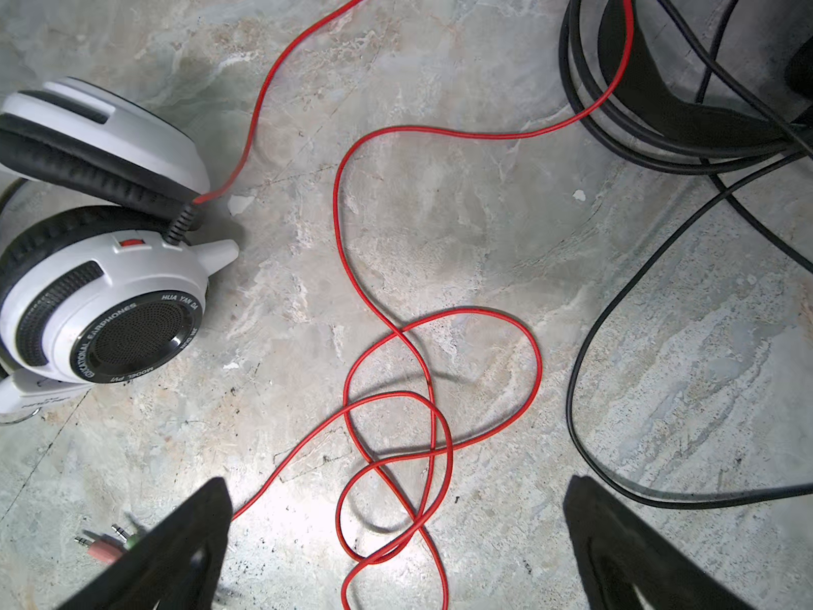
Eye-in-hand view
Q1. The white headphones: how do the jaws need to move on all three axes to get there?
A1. To get to the white headphones: 15.3 centimeters to the left, 0.7 centimeters up and 8.9 centimeters forward.

